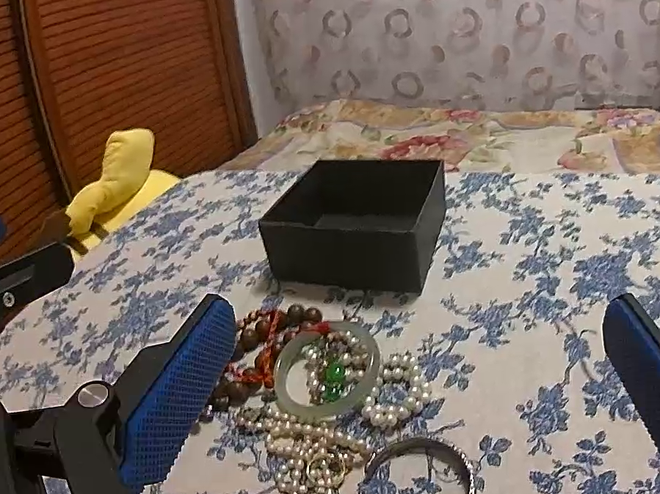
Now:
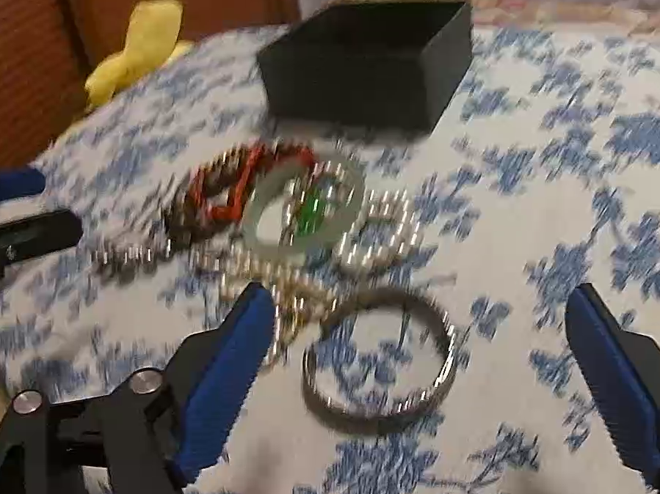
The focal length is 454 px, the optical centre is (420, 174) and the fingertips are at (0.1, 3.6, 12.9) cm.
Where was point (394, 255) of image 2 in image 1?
[412, 409]
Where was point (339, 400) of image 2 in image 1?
out of view
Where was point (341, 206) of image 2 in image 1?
[359, 371]
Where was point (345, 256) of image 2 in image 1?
[372, 414]
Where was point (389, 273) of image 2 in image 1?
[409, 423]
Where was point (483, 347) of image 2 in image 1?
[493, 474]
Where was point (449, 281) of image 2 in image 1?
[459, 426]
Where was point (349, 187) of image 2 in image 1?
[363, 354]
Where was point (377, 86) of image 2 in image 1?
[373, 256]
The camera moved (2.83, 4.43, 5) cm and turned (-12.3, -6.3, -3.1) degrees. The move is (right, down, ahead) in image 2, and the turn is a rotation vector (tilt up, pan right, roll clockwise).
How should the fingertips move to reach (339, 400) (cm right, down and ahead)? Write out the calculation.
In image 1: out of view, so can't triangulate
Estimated depth ≈ 15.3 cm
Right of the camera ≈ -3.0 cm
Down from the camera ≈ 8.5 cm
Offset = (right, down, depth) - fingertips = (-3.0, 8.5, 15.3) - (0.1, 3.6, 12.9) = (-3.1, 4.9, 2.4) cm
Would the fingertips close on that exact spot? no
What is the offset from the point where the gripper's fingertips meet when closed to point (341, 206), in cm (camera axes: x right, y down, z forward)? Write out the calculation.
In image 1: (359, 371)
Lens distortion: too large to triangulate
Estimated depth ≈ 23.5 cm
Right of the camera = (x - centre x) * depth / focal length = (341 - 420) * 23.5 / 454 = -4.1 cm
Down from the camera = (y - centre y) * depth / focal length = (206 - 174) * 23.5 / 454 = 1.7 cm
Offset = (right, down, depth) - fingertips = (-4.1, 1.7, 23.5) - (0.1, 3.6, 12.9) = (-4.2, -1.9, 10.6) cm
Would the fingertips close on that exact spot? no
